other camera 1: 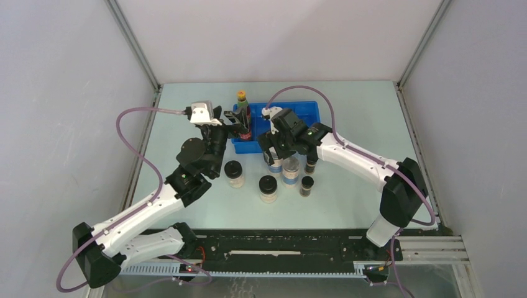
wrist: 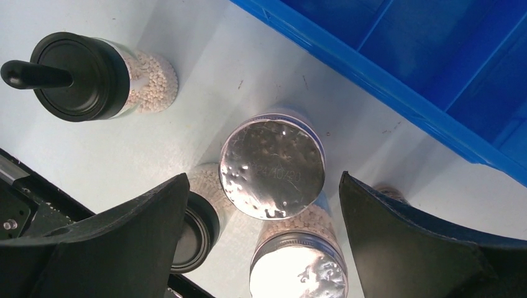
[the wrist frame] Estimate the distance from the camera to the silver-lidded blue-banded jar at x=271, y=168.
0.140 m
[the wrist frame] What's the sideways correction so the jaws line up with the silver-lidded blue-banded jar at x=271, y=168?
0.005 m right
